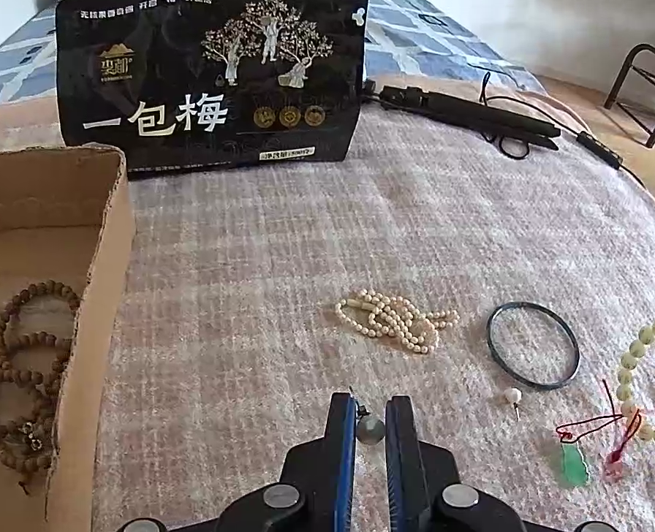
Find the distance between the black tripod near (468, 111) and the camera. Use cm. Digits only. 46.2
closer one? the cardboard box near (113, 301) / the black snack bag near (212, 82) cardboard box
Where along the depth axis is the white pearl earring near (512, 396), counting from the camera (cm)? Digits only. 23.6
Estimate how far from the lens the point at (438, 218) is. Use cm. Digits only. 34.7
I'd like the distance from the camera to the small grey pearl earring near (370, 430). Use cm. Digits only. 21.1
quick q: the point at (549, 476) under 9 centimeters from the cam? Write 1 for yes and 0 for no. 0
How far off is the point at (56, 252) from whoever took this picture (cm)? Digits only. 26.6
